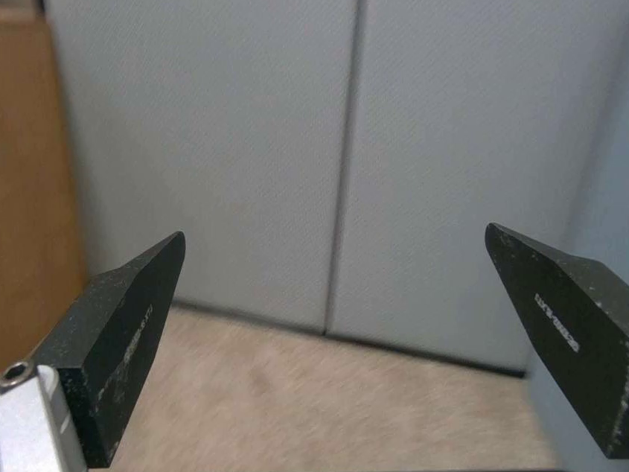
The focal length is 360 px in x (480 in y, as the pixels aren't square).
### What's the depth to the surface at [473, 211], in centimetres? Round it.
57 centimetres

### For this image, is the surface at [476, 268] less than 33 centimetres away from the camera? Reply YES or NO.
NO

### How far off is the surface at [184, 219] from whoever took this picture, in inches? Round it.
26 inches

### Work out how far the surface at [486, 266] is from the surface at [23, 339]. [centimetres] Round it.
80 centimetres

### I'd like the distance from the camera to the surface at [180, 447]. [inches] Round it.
22 inches

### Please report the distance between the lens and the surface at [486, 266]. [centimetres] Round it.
60 centimetres

